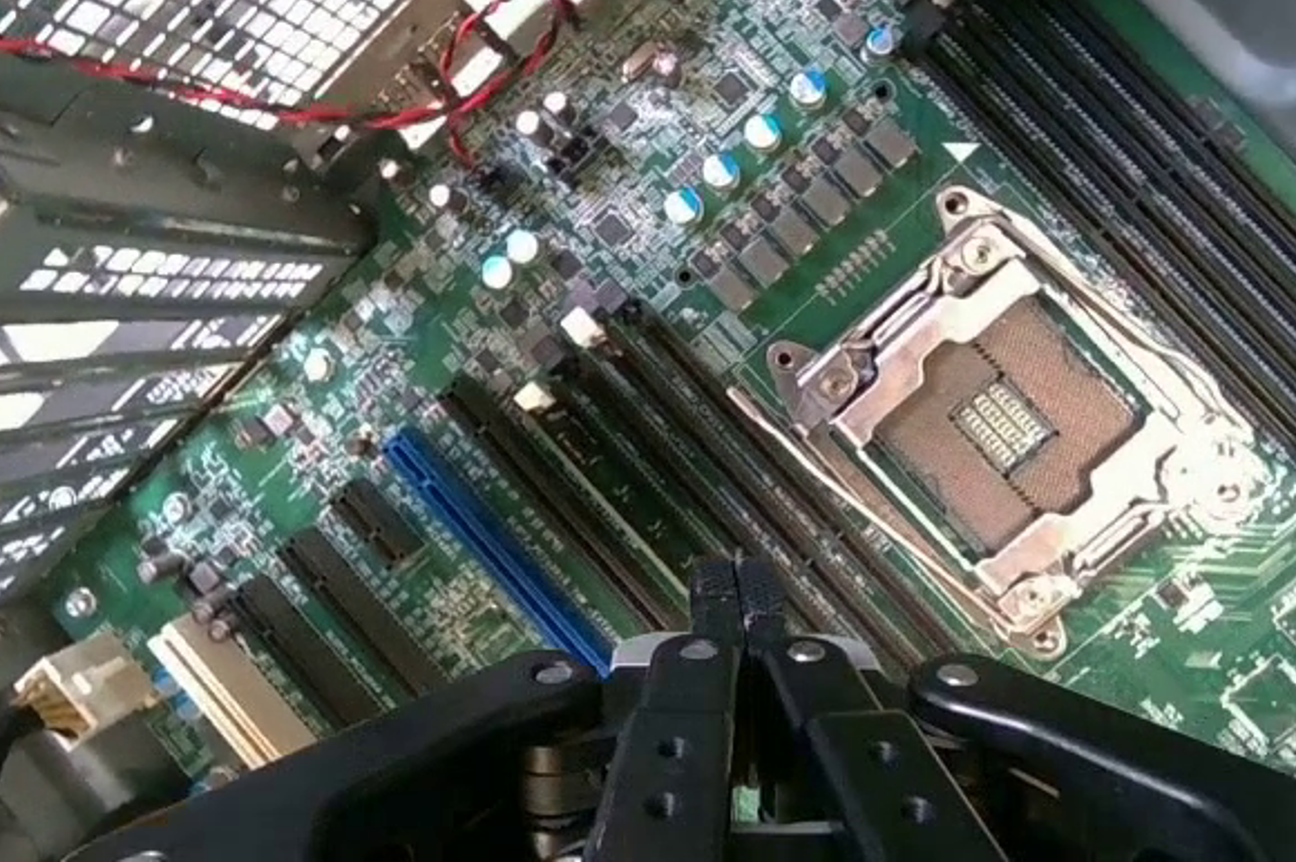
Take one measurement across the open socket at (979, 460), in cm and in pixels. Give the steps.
True size ≈ 7.6 cm
Edges: (901, 543), (1123, 310)
Size in the image = √((1123 − 901)² + (543 − 310)²) = 322 px
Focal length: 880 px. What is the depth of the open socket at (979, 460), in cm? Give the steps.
Distance = focal length × true size / size in the image = 880 × 7.6 / 322 = 20.8 cm
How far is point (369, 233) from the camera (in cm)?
23.3
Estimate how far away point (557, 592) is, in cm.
22.7
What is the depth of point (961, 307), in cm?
20.6
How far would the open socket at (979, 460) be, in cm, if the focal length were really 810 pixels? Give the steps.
Distance = focal length × true size / size in the image = 810 × 7.6 / 322 = 19.1 cm
